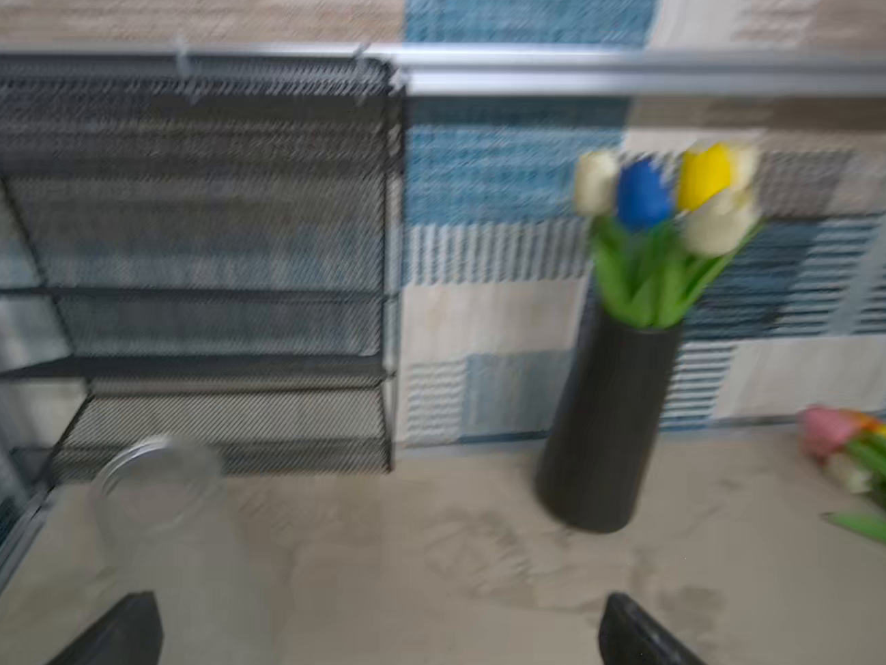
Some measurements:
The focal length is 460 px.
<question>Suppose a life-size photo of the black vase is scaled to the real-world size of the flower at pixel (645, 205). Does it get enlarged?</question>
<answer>No.</answer>
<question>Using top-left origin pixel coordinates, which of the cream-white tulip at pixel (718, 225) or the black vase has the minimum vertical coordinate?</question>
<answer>The cream-white tulip.</answer>
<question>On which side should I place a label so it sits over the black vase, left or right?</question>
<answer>Right.</answer>
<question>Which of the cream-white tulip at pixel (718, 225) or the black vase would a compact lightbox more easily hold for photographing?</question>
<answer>The cream-white tulip.</answer>
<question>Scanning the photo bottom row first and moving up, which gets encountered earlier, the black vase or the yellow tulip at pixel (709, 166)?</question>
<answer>The black vase.</answer>
